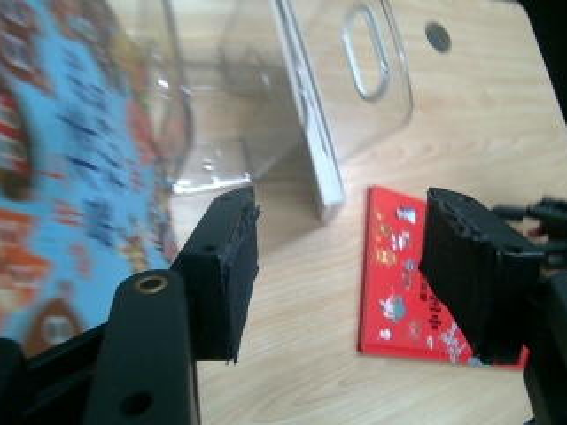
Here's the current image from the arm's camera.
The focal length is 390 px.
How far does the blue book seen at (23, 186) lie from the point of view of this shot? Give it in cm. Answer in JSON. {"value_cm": 12.8}
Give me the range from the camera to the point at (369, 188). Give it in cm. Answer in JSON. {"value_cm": 42.8}
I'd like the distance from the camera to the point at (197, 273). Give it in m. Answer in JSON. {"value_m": 0.077}
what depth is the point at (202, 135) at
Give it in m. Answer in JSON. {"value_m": 0.365}
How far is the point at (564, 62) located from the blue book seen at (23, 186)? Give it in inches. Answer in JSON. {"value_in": 63.3}
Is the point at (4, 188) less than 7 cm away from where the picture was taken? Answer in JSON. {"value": false}
